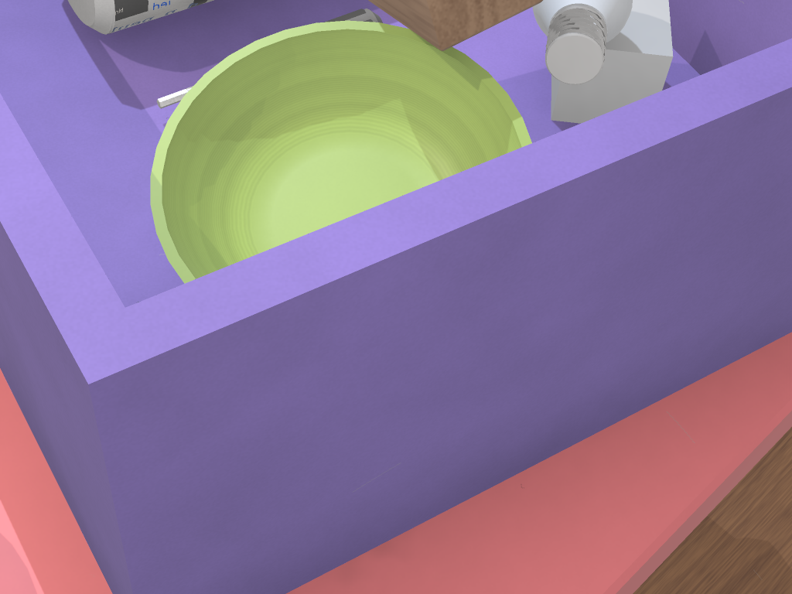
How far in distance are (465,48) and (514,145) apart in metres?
0.106

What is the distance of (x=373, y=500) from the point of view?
30.1cm

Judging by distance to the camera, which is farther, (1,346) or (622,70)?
(622,70)

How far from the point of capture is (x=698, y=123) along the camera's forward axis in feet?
0.830

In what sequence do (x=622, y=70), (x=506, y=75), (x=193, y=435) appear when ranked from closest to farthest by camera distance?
(x=193, y=435) → (x=622, y=70) → (x=506, y=75)

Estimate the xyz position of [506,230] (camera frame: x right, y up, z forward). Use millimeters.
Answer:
(21, 13, 242)

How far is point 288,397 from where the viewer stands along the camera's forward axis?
244mm

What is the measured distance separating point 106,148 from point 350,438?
166 millimetres

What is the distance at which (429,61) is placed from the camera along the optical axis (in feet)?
1.164

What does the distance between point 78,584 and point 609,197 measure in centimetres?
16.2

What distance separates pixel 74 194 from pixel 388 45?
0.106 metres

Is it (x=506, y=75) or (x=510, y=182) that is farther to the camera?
(x=506, y=75)

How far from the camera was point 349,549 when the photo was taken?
12.43 inches

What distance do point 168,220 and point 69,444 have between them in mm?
82

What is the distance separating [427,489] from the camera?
314 millimetres

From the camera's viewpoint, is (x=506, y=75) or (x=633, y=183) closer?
(x=633, y=183)

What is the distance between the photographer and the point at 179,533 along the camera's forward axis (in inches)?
10.26

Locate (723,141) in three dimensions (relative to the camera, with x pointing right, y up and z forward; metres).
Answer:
(0.067, 0.032, 0.263)

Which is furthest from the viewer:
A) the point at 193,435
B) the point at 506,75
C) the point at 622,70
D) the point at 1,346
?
the point at 506,75

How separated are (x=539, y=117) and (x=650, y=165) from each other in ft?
0.549

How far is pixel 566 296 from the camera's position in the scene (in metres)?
0.277

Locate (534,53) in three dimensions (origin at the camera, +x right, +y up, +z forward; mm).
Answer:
(47, 83, 437)

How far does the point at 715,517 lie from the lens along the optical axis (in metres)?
1.321
